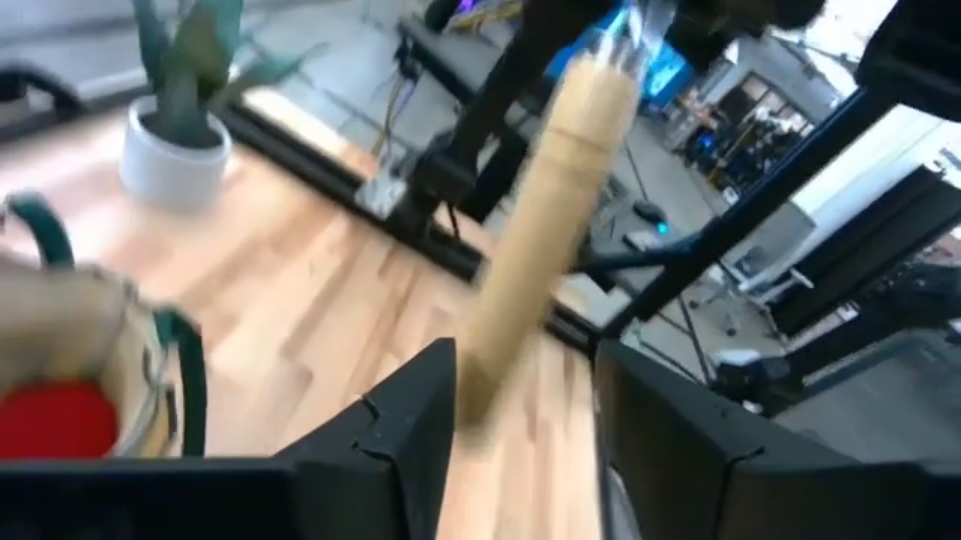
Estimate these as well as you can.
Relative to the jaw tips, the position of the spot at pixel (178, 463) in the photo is lower.
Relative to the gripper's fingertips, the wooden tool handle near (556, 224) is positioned 0.006 m to the right, 0.029 m up and 0.008 m forward.
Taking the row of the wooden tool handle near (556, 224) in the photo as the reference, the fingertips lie below it.
